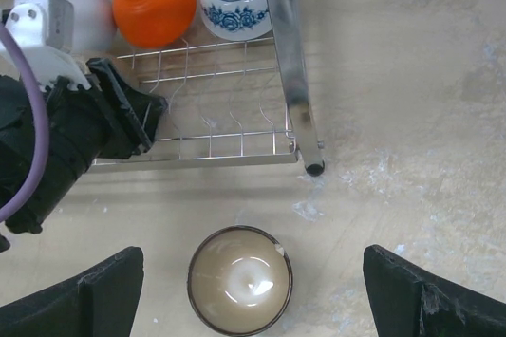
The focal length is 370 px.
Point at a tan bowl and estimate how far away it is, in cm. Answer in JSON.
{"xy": [241, 274], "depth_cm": 44.1}
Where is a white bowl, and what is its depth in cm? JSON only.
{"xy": [234, 11], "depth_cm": 42.1}
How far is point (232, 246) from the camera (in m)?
0.418
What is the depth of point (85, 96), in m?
0.323
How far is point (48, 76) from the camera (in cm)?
31.2
